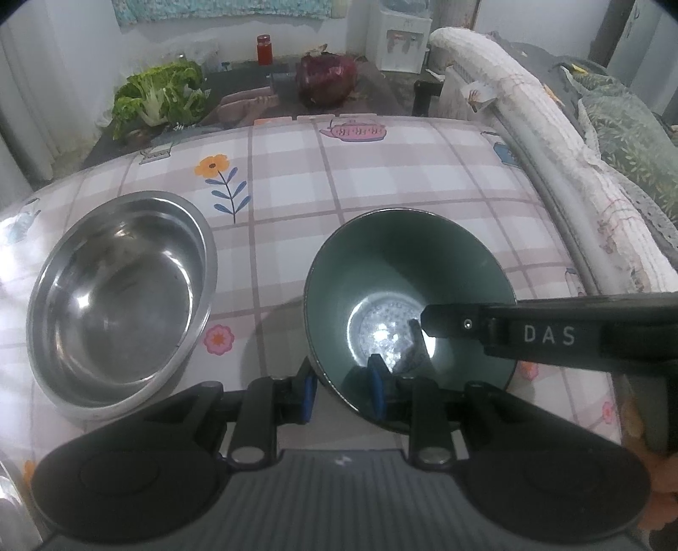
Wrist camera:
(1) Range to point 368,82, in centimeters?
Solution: about 48.6 cm
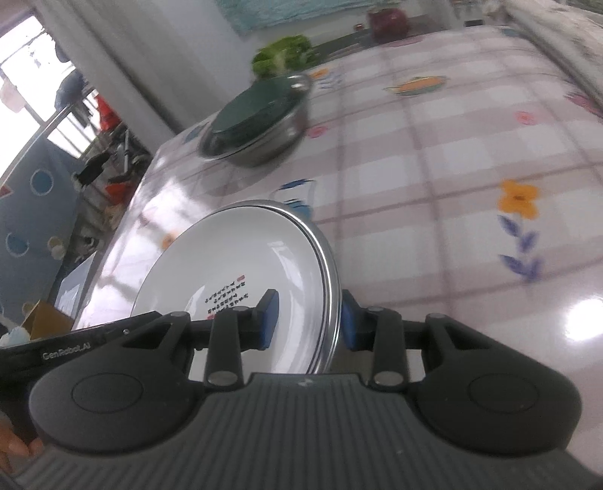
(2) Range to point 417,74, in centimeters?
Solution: about 29.6 cm
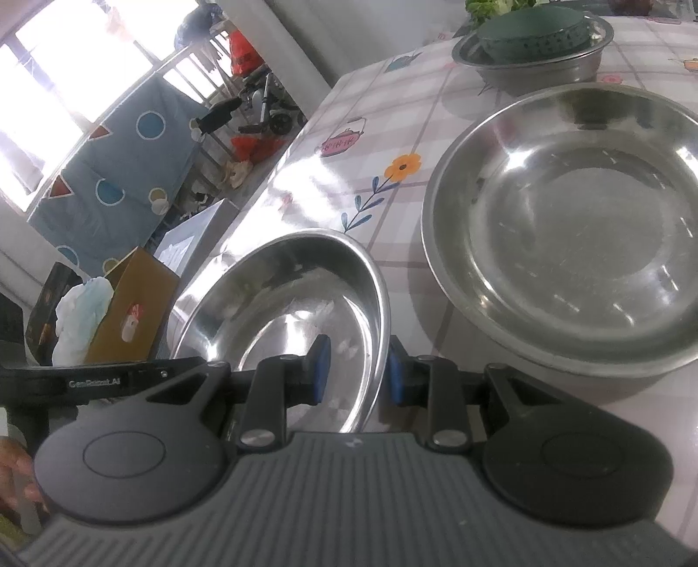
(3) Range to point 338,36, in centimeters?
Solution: about 144.0 cm
